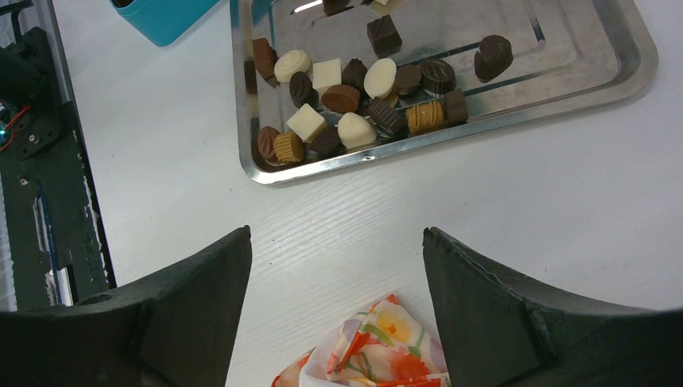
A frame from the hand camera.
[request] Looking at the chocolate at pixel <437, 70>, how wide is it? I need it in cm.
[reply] Close to 2.7 centimeters.
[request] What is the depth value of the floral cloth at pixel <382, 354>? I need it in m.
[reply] It's roughly 0.254 meters from the lens.
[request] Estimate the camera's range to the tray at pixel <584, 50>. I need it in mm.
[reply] 282 millimeters, roughly.
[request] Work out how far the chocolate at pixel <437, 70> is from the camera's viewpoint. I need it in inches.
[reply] 11.7 inches or so.
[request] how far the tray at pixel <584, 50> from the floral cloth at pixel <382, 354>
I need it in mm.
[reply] Somewhere around 290 millimeters.
